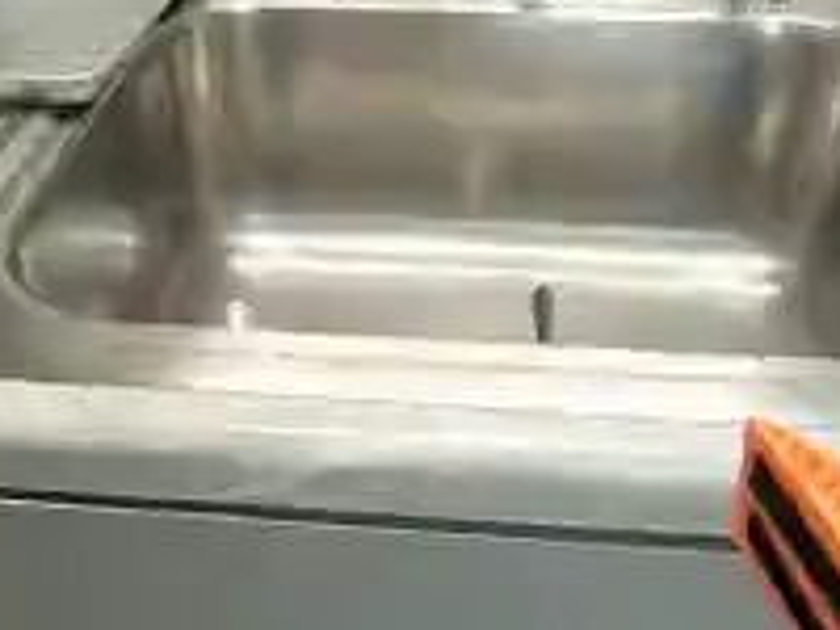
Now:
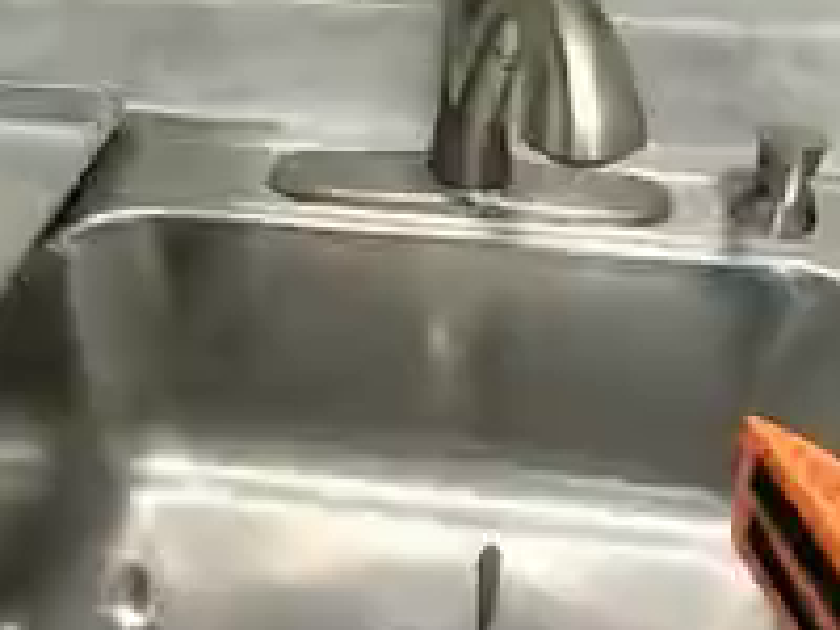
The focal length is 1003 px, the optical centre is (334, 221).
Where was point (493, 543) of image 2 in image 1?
[546, 284]
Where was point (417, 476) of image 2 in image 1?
[476, 237]
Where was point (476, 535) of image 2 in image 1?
[530, 279]
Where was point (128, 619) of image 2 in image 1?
hidden
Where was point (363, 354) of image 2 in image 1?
[428, 126]
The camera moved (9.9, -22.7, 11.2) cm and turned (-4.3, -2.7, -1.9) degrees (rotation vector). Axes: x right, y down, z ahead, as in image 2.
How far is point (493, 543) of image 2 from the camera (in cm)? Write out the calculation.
Match in image 1: (546, 284)
Lens distortion: small
With the camera's turn undone = (546, 284) rotated by (4.3, 2.7, 1.9) degrees = (594, 217)
Disparity in y = 217 − 543 = -326 px
Pixels from centre = 217 − 221 = -4 px
Depth = (focal length × move down − pixels from centre × move ahead) ÷ disparity = (1003 × (-22.7) − (-4) × 11.2) ÷ (-326) = (-22768.1 − (-44.8)) ÷ (-326) = -22723.3 ÷ (-326) = 69.7 cm
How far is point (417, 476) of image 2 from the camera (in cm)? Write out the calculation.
Match in image 1: (476, 237)
Lens distortion: small
With the camera's turn undone = (476, 237) rotated by (4.3, 2.7, 1.9) degrees = (525, 167)
Disparity in y = 167 − 476 = -309 px
Pixels from centre = 167 − 221 = -54 px
Depth = (focal length × move down − pixels from centre × move ahead) ÷ disparity = (1003 × (-22.7) − (-54) × 11.2) ÷ (-309) = (-22768.1 − (-604.8)) ÷ (-309) = -22163.3 ÷ (-309) = 71.7 cm
